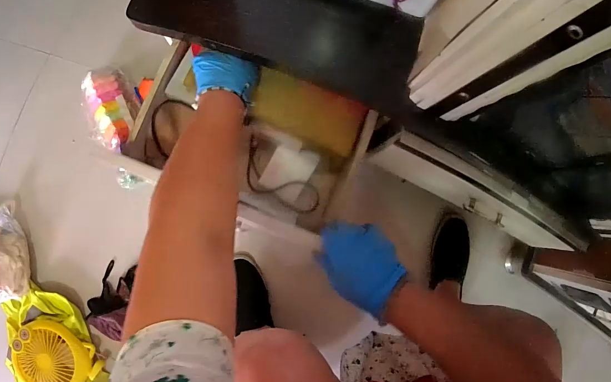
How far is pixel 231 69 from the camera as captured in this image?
1.293 feet

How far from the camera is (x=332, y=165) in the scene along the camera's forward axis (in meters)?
0.55

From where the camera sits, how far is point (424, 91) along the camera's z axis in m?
0.37

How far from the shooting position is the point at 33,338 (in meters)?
0.52

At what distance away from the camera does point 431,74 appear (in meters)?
0.34

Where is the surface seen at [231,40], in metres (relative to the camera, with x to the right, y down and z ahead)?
(-0.088, -0.194, 0.399)

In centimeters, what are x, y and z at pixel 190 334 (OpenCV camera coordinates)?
(-6.4, 8.2, 17.5)

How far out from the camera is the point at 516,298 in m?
0.74

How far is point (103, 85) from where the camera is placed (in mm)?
609

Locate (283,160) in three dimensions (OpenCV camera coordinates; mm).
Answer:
(-33, -47, 518)

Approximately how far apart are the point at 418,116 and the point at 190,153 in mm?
305

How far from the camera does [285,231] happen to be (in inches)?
21.40

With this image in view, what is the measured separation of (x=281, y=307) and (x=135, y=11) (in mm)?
596

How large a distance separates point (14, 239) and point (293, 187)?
2.133 feet

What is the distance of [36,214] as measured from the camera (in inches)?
24.38
